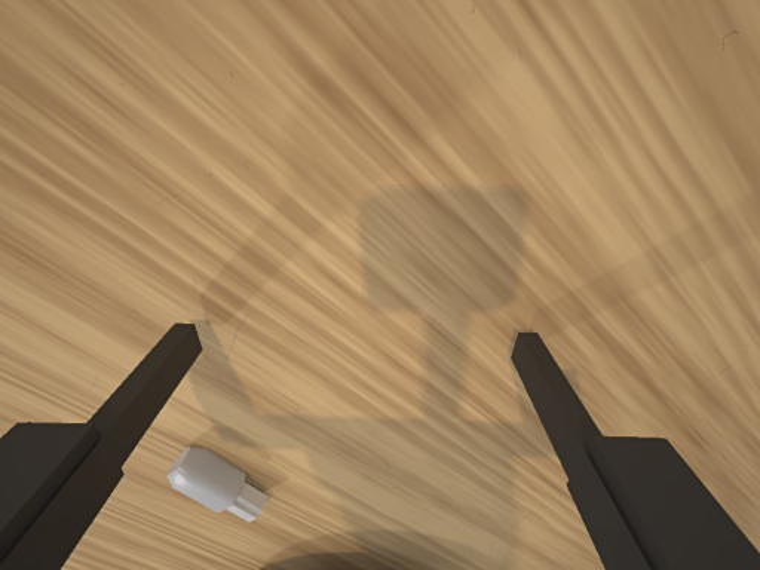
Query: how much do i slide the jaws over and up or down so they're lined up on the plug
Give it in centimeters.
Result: 6.2 left and 7.1 down
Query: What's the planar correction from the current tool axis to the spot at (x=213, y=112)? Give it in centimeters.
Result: 3.6 left and 6.9 up
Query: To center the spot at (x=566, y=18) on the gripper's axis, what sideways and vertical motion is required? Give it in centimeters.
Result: 5.1 right and 8.8 up
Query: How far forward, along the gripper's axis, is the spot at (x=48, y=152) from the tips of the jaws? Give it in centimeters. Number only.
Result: 0.9
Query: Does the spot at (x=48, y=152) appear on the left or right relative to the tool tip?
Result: left
